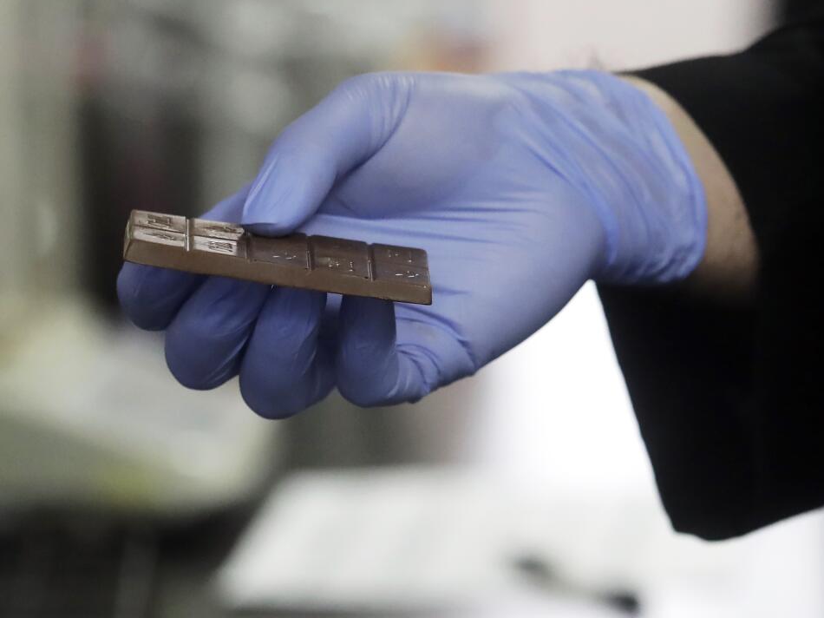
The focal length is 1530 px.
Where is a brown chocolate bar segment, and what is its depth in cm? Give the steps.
Pixel: (279, 257)
Opposite edges: (125, 236), (428, 279)
Span in the image = sqrt((428 - 125)^2 + (279 - 236)^2) = 306 px
Real span: about 8.8 cm
Distance from the camera = focal length * real span / span in the image = 1530 * 8.8 / 306 = 44.0 cm
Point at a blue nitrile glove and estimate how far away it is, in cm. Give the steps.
Pixel: (447, 200)
Opposite edges: (140, 325), (676, 137)
Span in the image = sqrt((676 - 140)^2 + (325 - 137)^2) = 568 px
Real span: about 19.1 cm
Distance from the camera = focal length * real span / span in the image = 1530 * 19.1 / 568 = 51.4 cm
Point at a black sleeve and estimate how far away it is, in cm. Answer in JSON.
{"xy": [816, 278], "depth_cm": 56.8}
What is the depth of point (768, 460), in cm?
57.4
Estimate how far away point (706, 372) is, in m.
0.588
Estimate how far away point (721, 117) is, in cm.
57.1
